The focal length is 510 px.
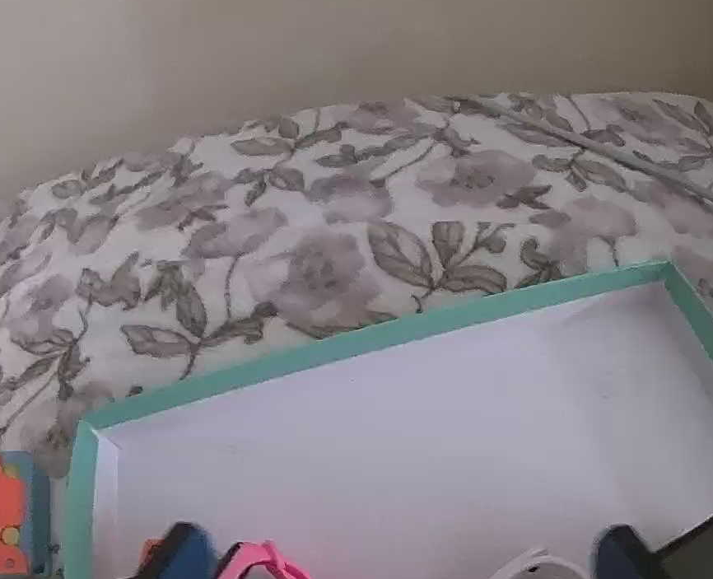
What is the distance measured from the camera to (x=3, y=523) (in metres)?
0.19

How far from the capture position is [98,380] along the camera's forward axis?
0.26 meters

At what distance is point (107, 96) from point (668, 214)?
1.620 feet

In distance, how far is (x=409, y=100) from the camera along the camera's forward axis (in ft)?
1.32

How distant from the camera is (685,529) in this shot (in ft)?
0.49

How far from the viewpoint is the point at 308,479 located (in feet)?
0.65

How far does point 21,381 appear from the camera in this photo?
0.911ft

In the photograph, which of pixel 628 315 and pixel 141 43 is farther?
pixel 141 43

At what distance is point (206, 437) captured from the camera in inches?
8.71

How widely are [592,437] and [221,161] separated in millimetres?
334

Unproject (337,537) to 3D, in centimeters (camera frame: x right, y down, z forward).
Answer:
(-0.9, 9.5, 17.9)

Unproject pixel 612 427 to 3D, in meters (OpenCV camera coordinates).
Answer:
(0.108, 0.055, 0.187)

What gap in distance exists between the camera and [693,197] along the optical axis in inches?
10.99

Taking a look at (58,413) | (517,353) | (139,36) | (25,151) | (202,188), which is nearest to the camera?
(517,353)

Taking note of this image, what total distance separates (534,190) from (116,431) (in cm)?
27.2

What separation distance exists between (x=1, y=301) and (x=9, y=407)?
0.12 m

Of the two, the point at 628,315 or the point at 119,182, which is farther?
the point at 119,182

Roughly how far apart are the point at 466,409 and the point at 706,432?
11.0 centimetres

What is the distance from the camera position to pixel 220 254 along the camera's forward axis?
1.015 ft

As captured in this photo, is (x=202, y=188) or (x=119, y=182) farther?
(x=119, y=182)

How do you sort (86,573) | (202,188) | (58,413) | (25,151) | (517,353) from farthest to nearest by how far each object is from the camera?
(25,151) > (202,188) > (58,413) > (517,353) > (86,573)

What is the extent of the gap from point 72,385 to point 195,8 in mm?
332

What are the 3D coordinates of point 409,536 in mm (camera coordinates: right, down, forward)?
(19, 93, 175)
